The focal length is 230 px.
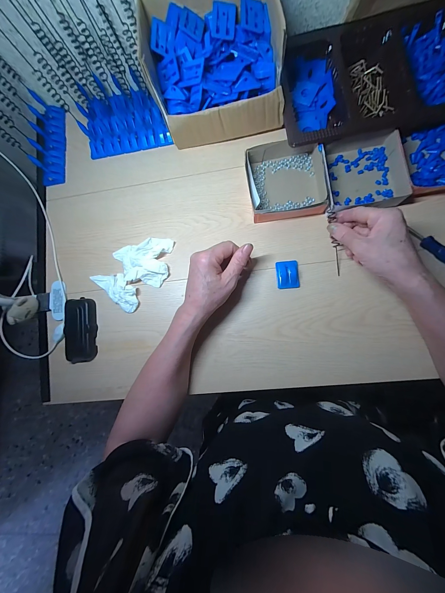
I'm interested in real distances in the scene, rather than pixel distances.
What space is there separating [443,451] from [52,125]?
853 mm

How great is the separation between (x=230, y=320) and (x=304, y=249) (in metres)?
0.172

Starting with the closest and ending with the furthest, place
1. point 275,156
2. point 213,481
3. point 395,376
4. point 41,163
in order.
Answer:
point 213,481 < point 395,376 < point 275,156 < point 41,163

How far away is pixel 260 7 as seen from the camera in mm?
345

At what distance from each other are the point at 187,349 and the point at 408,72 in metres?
0.565

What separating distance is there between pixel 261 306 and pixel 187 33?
43.7cm

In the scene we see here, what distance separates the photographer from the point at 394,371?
34.7 centimetres

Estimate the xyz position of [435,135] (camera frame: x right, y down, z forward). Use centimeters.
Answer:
(34.3, -25.9, 37.2)

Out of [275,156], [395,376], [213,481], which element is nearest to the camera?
[213,481]

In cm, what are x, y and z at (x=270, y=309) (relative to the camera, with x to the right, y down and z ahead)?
(8.0, 2.1, 38.6)

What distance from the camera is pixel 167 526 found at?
22.1 centimetres

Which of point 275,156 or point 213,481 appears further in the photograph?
point 275,156

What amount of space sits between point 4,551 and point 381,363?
1799 millimetres

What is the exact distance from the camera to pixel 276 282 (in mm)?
383

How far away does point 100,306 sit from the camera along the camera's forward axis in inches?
16.70

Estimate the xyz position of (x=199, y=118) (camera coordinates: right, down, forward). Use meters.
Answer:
(-0.038, -0.292, 0.378)

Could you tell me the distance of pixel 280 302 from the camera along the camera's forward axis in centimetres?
38.3

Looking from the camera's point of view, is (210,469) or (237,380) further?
(237,380)

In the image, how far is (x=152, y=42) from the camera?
0.352m

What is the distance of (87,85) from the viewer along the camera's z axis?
40.0 cm

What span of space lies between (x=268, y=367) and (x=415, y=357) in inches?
8.51

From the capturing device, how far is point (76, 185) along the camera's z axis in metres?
0.464

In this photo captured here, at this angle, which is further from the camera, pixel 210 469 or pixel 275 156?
pixel 275 156
